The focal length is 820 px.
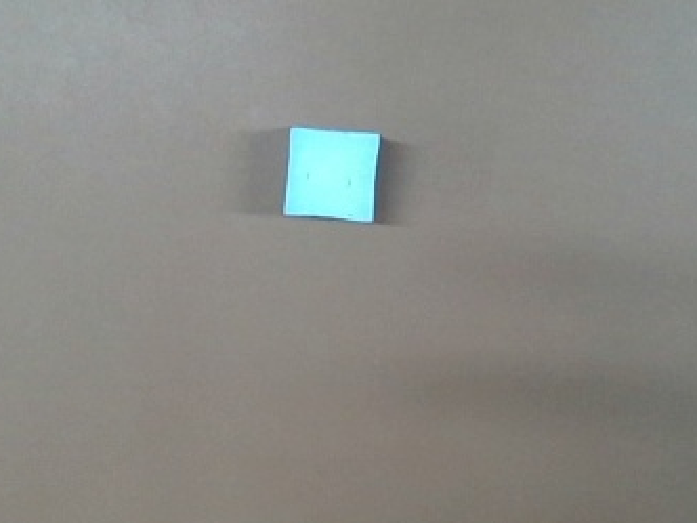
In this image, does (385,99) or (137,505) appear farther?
(137,505)

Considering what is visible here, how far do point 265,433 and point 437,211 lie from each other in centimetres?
22.2

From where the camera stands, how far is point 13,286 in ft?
2.050

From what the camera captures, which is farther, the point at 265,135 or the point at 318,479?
the point at 318,479

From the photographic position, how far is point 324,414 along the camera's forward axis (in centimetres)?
64.5

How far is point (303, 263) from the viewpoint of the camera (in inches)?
24.61

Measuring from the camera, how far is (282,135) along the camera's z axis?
609 mm

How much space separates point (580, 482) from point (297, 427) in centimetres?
23.2

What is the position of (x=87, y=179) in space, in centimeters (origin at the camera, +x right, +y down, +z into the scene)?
(-19.9, -6.2, 61.2)

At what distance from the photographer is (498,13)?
23.48 inches

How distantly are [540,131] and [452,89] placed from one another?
7.2 centimetres

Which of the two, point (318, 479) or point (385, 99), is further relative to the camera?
point (318, 479)

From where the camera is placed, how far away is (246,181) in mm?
614

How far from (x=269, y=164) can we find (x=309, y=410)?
19.6 centimetres

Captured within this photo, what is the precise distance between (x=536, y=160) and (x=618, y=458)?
24.8 centimetres

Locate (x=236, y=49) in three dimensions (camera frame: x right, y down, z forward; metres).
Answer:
(-0.083, -0.155, 0.599)

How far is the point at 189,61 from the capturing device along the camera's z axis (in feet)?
1.966

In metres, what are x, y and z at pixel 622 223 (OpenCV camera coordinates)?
(0.205, -0.028, 0.622)

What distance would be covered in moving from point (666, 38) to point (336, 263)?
0.289 metres

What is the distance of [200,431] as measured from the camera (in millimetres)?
646

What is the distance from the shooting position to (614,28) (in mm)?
599
